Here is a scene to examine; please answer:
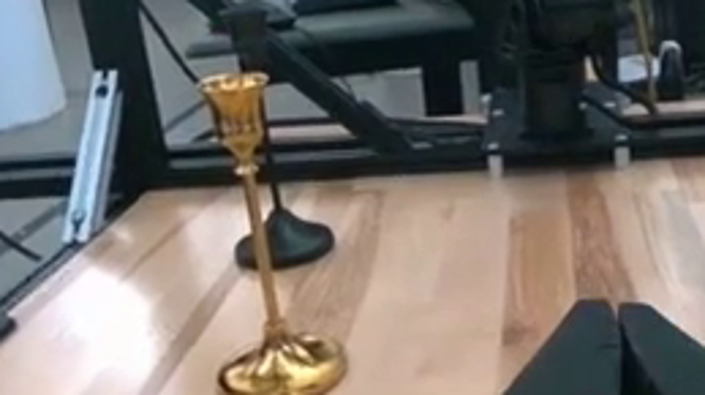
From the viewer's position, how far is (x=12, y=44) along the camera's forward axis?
13.066 ft

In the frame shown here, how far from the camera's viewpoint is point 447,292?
1.782ft

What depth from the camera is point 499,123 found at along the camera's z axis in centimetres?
78.0

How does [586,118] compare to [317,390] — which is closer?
[317,390]

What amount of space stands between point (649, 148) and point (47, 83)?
3668mm

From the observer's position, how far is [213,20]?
76.2 centimetres

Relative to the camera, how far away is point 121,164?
797mm

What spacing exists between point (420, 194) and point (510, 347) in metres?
0.26

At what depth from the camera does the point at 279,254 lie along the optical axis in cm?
62.7

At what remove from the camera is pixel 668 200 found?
2.070 ft

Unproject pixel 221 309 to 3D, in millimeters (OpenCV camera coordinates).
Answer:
(-76, 68, 570)

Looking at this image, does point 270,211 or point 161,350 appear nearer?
point 161,350

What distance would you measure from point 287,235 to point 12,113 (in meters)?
3.69

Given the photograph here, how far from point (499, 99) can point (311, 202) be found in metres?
0.21

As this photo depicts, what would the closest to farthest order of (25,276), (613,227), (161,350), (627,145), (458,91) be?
(161,350) → (613,227) → (25,276) → (627,145) → (458,91)

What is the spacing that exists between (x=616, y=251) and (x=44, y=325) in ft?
1.17

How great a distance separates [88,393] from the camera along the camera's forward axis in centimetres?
49.7

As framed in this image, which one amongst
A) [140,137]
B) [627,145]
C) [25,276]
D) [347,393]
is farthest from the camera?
[140,137]

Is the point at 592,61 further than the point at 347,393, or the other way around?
the point at 592,61

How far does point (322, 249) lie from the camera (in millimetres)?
631

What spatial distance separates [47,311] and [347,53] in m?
0.61

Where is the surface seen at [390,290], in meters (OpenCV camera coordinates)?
(0.026, 0.057, 0.560)

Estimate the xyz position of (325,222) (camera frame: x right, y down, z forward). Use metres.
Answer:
(-0.017, 0.018, 0.689)
